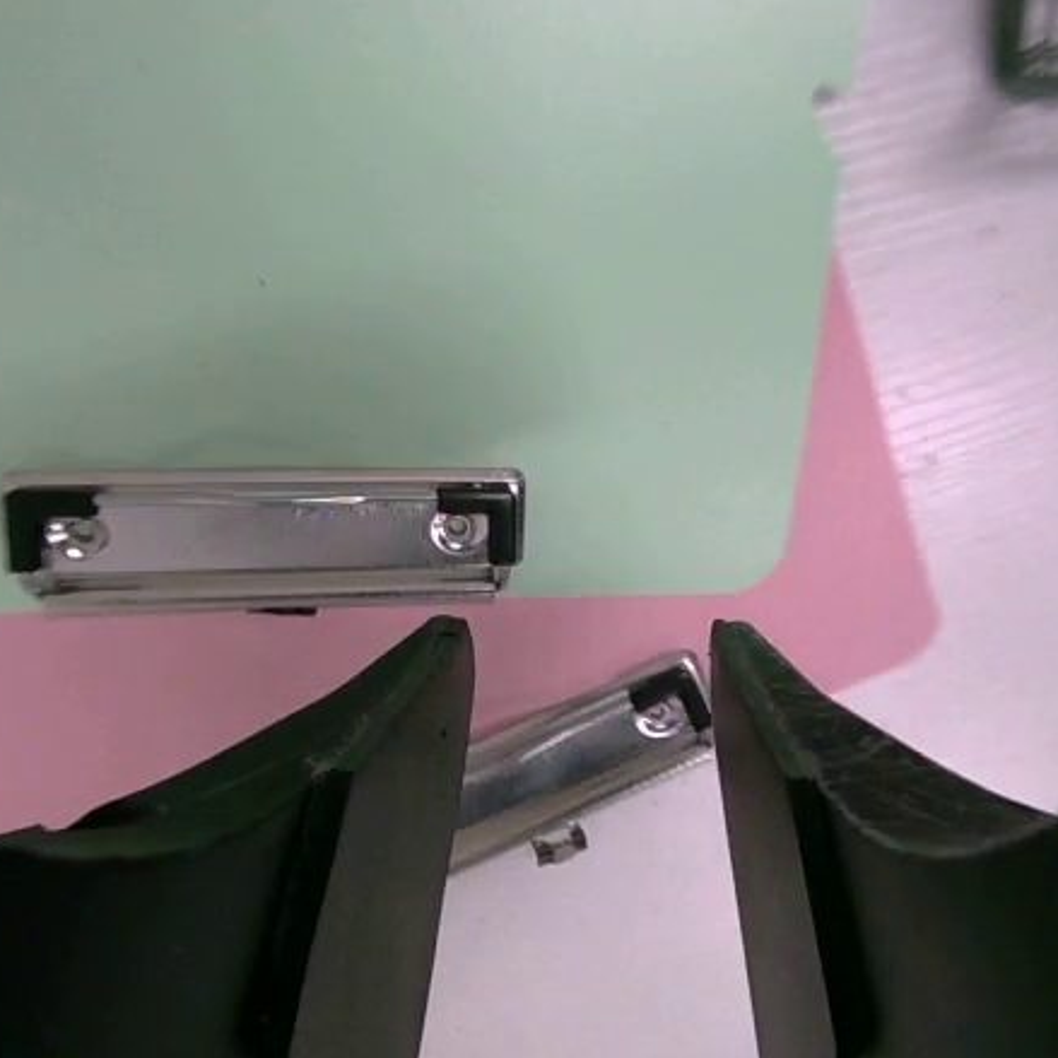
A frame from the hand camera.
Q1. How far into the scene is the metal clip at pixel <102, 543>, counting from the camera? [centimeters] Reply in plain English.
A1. The metal clip at pixel <102, 543> has a depth from the camera of 19 cm.

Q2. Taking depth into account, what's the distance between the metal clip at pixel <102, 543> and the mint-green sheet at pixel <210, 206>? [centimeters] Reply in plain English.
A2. The 3D distance between the metal clip at pixel <102, 543> and the mint-green sheet at pixel <210, 206> comes to 7 cm.

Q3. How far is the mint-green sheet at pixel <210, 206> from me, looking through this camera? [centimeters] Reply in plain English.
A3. The z-distance from the camera to the mint-green sheet at pixel <210, 206> is 17 cm.

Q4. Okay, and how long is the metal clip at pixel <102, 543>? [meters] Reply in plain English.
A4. End to end, the metal clip at pixel <102, 543> spans about 0.10 m.

